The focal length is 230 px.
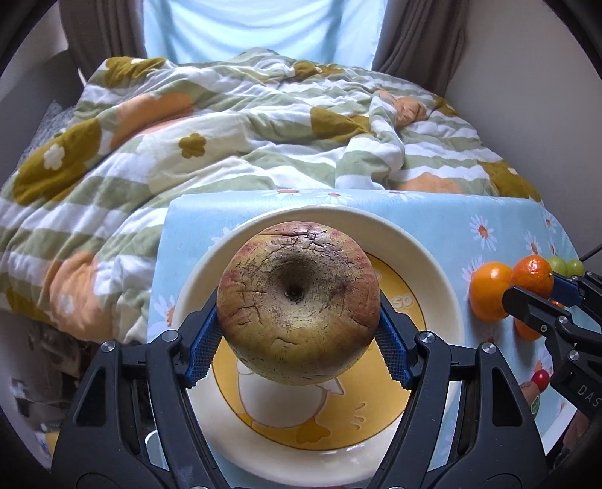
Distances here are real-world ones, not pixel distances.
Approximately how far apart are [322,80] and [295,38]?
1.665ft

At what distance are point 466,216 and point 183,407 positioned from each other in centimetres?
31.7

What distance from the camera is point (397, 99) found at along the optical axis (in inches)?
29.14

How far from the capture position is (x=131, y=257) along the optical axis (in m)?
0.323

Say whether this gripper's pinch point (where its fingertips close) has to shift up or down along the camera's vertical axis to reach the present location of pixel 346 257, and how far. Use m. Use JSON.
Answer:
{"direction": "up", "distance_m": 0.024}

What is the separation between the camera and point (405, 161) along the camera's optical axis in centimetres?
57.1

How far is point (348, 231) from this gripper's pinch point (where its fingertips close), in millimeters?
72

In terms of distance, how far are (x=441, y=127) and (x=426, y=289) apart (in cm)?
81.1

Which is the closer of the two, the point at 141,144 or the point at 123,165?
the point at 123,165

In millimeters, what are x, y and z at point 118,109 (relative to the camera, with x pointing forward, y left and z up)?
(416, 488, 324)

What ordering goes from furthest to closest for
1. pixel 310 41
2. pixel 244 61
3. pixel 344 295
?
pixel 310 41 > pixel 244 61 > pixel 344 295

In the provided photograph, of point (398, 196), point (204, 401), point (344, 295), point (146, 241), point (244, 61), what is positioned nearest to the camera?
point (344, 295)

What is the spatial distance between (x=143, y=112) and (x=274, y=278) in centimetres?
65.1

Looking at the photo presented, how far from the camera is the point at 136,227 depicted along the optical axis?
38.0 cm

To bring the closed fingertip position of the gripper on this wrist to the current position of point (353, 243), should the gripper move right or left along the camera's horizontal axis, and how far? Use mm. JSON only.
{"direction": "right", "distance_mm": 23}

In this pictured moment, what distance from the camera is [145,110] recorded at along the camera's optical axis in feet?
1.514

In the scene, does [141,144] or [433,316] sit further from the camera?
[141,144]

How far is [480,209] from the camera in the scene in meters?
0.248

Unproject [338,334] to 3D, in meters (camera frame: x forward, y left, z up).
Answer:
(0.072, -0.013, -0.036)

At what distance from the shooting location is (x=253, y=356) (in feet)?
0.236

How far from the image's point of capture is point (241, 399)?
0.121 m

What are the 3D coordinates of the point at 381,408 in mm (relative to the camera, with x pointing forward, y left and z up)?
(122, -58, -128)

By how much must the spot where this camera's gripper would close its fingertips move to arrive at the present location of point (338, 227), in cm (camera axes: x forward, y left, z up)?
(4.9, -3.0, 3.6)

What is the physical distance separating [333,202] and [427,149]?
0.595 m

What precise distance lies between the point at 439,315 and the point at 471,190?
0.496m

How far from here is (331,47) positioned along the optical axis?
1015mm

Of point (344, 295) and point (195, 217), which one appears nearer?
point (344, 295)
